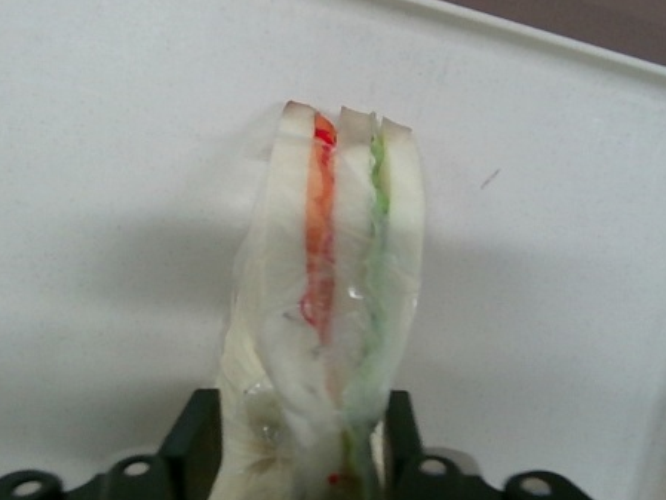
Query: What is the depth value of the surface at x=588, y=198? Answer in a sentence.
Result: Seen from the camera, the surface at x=588, y=198 lies at a depth of 229 mm.
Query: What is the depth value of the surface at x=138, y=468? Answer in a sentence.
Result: Seen from the camera, the surface at x=138, y=468 lies at a depth of 117 mm.
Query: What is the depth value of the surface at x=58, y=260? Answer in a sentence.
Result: Seen from the camera, the surface at x=58, y=260 lies at a depth of 202 mm.
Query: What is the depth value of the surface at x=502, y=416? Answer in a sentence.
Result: Seen from the camera, the surface at x=502, y=416 lies at a depth of 240 mm.
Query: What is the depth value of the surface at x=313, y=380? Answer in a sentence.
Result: Seen from the camera, the surface at x=313, y=380 lies at a depth of 145 mm.
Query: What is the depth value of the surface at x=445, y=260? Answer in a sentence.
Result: Seen from the camera, the surface at x=445, y=260 lies at a depth of 224 mm.
